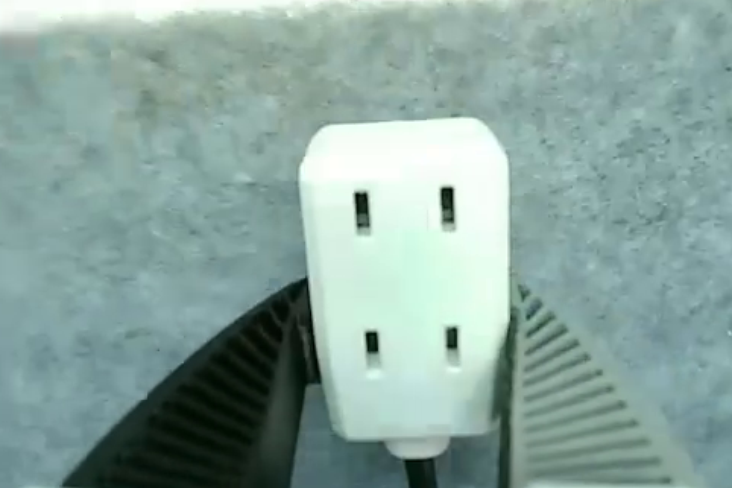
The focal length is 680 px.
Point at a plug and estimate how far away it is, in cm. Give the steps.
Position in the image: (403, 198)
Opposite edges: (311, 294), (509, 285)
Size in pixels = sqrt((509 - 311)**2 + (294 - 285)**2) = 198 px
Physical size ~ 3.3 cm
Depth = focal length * physical size / size in pixels = 680 * 3.3 / 198 = 11.3 cm
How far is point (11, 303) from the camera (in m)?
0.153
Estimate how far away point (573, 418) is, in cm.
9.3
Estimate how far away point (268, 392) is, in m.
0.101
